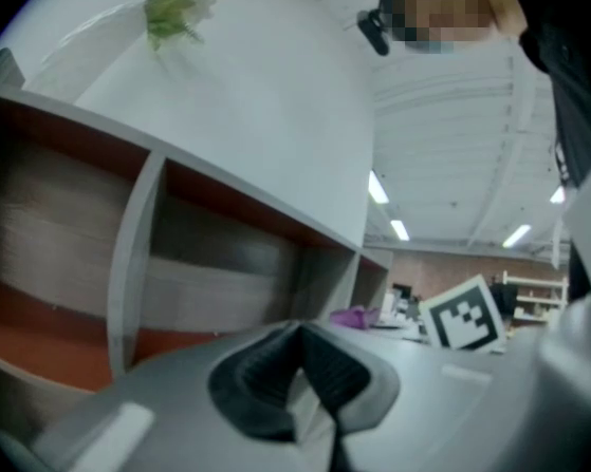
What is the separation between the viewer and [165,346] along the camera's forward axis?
14.4cm

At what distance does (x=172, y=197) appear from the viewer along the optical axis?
0.198 m

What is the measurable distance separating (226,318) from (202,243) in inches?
5.51

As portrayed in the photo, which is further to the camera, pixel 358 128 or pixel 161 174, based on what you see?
pixel 358 128

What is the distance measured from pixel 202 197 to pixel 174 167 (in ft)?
0.247

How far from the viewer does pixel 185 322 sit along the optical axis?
205 millimetres

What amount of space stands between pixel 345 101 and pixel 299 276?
2.260ft

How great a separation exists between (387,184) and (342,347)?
2964mm

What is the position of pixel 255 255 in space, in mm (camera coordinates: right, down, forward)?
(-76, 36, 292)

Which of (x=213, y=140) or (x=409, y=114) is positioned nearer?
(x=213, y=140)

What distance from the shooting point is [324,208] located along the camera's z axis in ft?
1.421

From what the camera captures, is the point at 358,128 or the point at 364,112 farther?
the point at 364,112

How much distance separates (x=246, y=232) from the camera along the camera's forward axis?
0.281 meters

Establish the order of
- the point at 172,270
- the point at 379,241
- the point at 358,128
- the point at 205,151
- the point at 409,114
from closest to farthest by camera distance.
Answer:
1. the point at 172,270
2. the point at 205,151
3. the point at 358,128
4. the point at 409,114
5. the point at 379,241

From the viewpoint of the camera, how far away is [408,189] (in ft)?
7.674

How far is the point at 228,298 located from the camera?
257 mm

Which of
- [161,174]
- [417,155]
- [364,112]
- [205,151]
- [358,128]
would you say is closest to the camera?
[161,174]

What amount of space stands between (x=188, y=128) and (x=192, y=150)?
0.040 metres

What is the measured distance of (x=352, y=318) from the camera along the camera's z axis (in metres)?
0.204

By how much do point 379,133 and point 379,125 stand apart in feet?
0.411

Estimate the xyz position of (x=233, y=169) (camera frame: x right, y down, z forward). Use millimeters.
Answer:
(-108, -116, 256)

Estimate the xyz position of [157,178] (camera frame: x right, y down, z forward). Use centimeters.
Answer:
(-10.1, -4.3, 9.2)

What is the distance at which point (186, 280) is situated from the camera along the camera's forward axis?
21.3 cm
